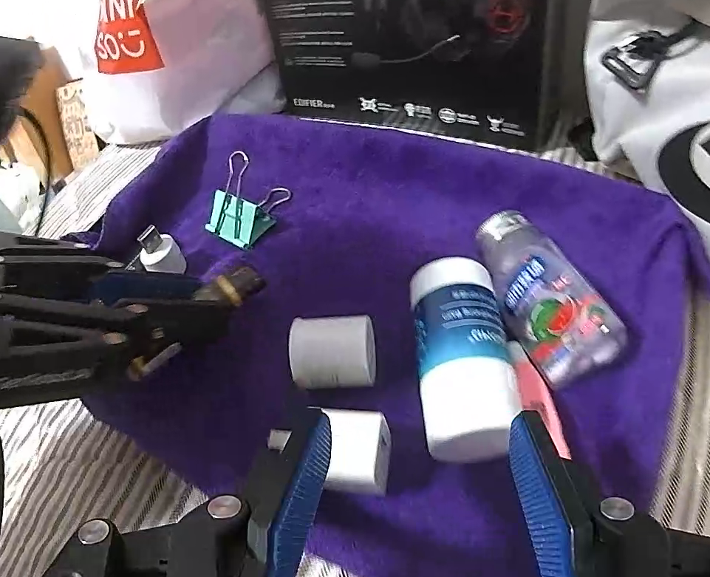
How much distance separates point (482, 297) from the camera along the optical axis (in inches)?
6.62

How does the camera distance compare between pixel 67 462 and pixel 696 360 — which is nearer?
pixel 696 360

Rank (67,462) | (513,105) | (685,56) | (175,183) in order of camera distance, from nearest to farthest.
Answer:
1. (685,56)
2. (67,462)
3. (513,105)
4. (175,183)

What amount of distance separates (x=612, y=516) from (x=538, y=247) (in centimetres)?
13.0

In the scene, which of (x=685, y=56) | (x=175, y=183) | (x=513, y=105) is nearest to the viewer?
(x=685, y=56)

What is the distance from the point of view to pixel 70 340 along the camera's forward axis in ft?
0.430

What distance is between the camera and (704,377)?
159 millimetres

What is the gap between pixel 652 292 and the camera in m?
0.169

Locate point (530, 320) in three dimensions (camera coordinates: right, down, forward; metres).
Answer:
(0.070, 0.012, 0.171)

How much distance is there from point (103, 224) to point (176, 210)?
5.6 centimetres

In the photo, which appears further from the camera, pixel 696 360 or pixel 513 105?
pixel 513 105

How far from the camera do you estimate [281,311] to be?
0.737 feet

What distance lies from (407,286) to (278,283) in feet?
0.224

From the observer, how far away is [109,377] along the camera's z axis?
13.8cm

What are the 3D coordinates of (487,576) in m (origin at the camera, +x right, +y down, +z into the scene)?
(0.042, 0.099, 0.129)

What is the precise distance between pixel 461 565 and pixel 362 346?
89 mm

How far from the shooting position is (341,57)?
0.985 feet

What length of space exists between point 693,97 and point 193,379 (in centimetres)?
27.3

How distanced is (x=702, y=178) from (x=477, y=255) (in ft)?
0.391

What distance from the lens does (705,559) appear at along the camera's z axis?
53mm

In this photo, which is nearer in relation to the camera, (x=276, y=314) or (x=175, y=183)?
(x=276, y=314)

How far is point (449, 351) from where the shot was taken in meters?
0.154

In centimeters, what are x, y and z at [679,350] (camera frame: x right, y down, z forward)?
(12.0, 2.3, 13.7)
